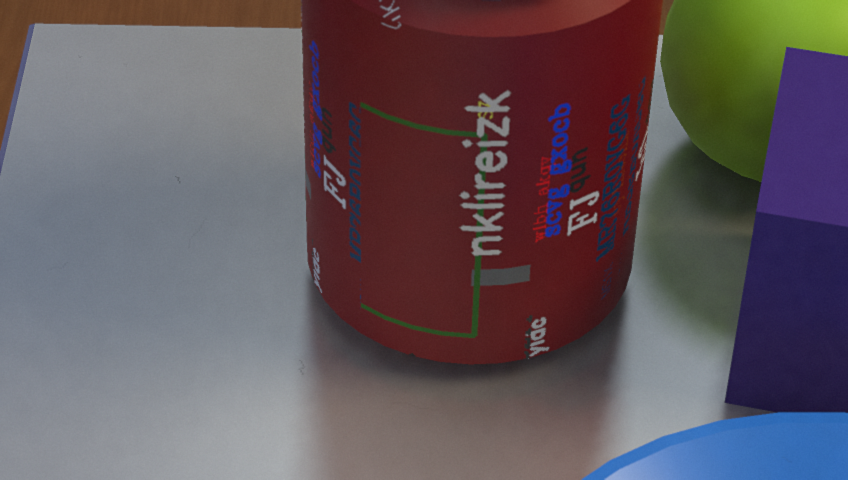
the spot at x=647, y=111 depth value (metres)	0.46
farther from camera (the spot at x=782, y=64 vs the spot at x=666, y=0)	spot at x=666, y=0
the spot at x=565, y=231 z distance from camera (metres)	0.46
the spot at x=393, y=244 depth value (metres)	0.46
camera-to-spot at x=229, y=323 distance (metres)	0.50
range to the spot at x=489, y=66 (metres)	0.42
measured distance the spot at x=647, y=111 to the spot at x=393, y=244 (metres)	0.06
